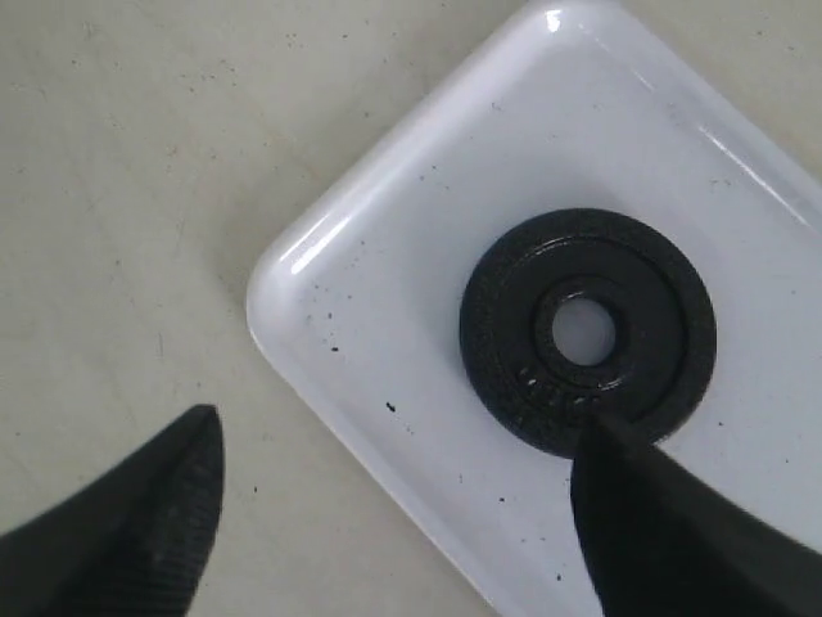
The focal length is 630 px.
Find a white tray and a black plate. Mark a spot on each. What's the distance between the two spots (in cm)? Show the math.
White tray: pixel (387, 296), depth ≈ 24.8 cm
Black plate: pixel (587, 332), depth ≈ 24.2 cm
Gap in the image plane ≈ 7.8 cm
Depth gap = 24.8 - 24.2 = 0.6 cm
Distance = √(gap in the image plane² + depth gap²) = √(7.8² + 0.6²) = 7.8 cm
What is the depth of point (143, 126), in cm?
26.3
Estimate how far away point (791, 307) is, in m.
0.243
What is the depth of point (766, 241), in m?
0.247
